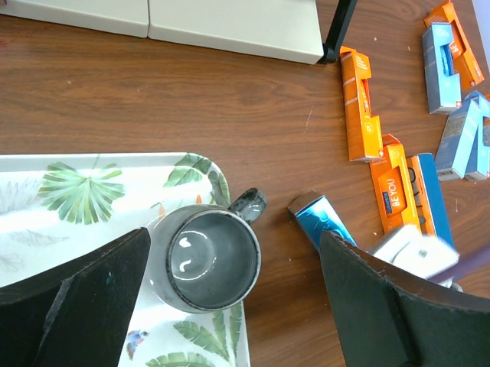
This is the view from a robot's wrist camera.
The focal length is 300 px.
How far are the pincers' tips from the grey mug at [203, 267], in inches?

The fingertips are 7.0 inches from the grey mug at [203, 267].

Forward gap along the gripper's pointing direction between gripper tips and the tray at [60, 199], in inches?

3.6 inches more.

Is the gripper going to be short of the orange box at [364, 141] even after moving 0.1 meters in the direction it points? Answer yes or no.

Yes.

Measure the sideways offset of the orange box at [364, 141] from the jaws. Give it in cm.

16.8 centimeters right or so.

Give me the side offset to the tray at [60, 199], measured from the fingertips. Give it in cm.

Close to 16.5 centimeters left.

